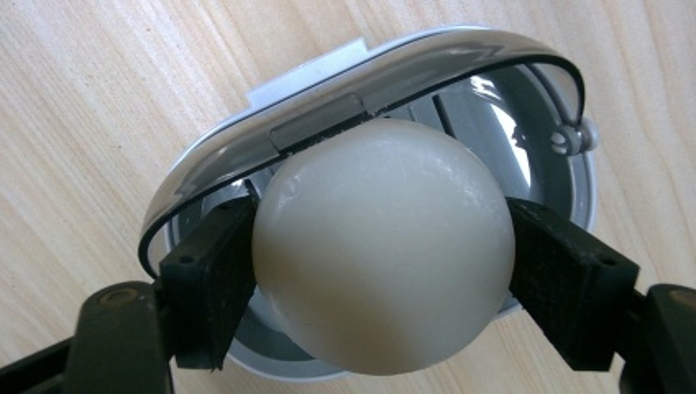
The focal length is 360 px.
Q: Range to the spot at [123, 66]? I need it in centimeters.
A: 13.5cm.
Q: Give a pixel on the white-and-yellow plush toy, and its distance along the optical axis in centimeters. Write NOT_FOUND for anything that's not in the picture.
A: NOT_FOUND
